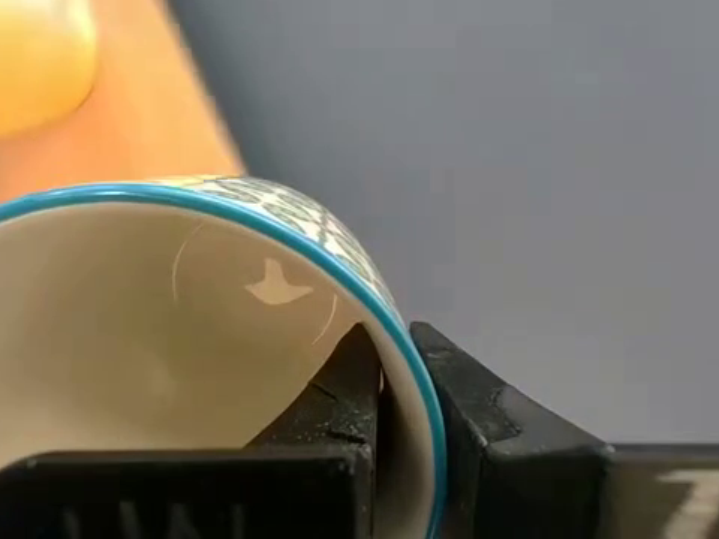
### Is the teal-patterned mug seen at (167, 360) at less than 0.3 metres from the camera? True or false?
true

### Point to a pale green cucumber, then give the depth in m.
pale green cucumber not found

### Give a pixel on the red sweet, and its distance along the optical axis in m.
red sweet not visible

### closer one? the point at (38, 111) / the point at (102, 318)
point at (102, 318)

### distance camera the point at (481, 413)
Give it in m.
0.067

